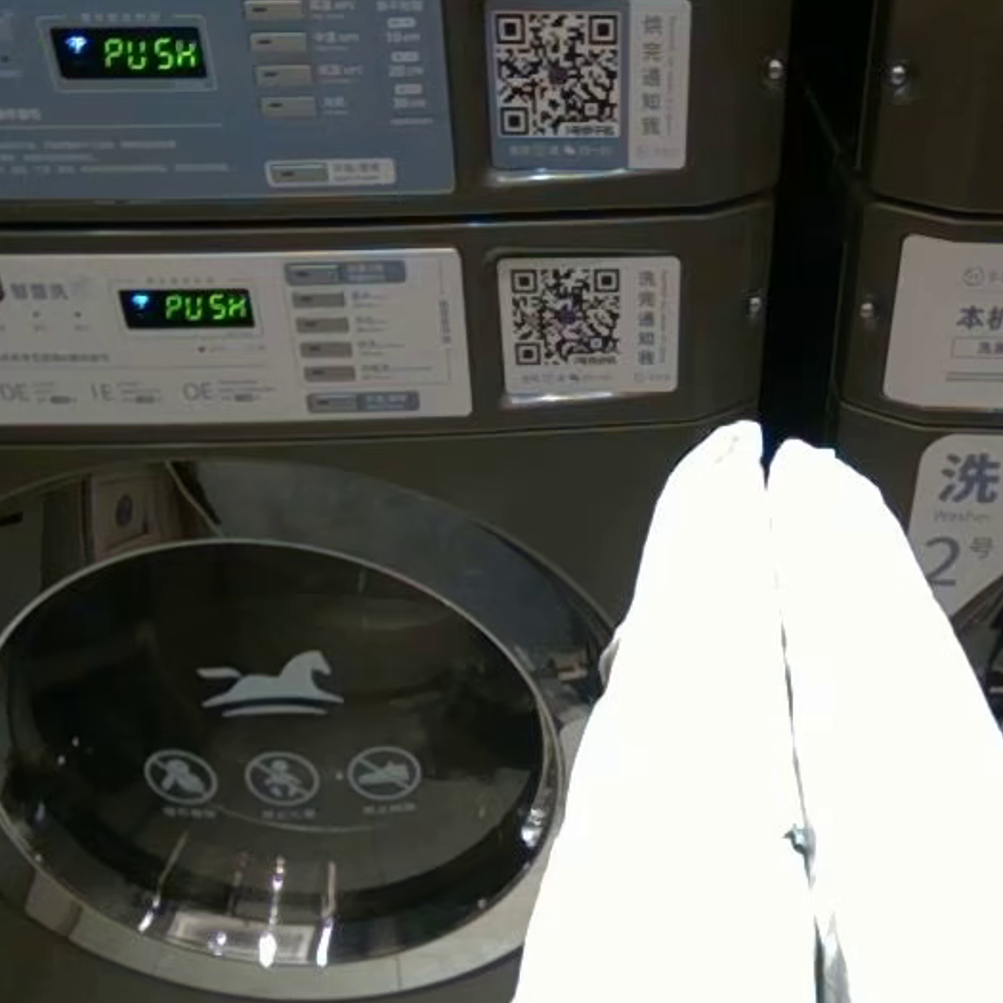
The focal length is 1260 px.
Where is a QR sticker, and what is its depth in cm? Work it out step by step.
Pixel: (560, 48)
Edges: (495, 74), (623, 74)
Apparent size = 623 − 495 = 128 px
Real size ≈ 6.3 cm
Depth = focal length × real size ÷ apparent size = 1260 × 6.3 ÷ 128 = 62.0 cm
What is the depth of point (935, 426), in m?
0.759
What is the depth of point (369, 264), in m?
0.672
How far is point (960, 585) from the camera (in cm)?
83.3
